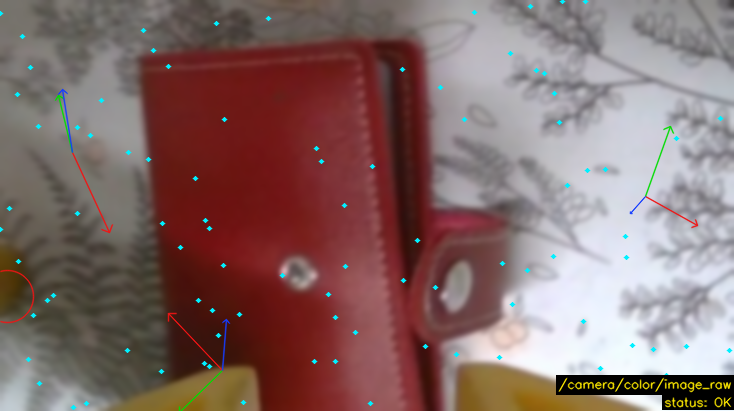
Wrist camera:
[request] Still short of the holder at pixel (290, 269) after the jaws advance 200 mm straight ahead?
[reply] no
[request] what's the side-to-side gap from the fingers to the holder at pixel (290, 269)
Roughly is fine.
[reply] 13 mm left
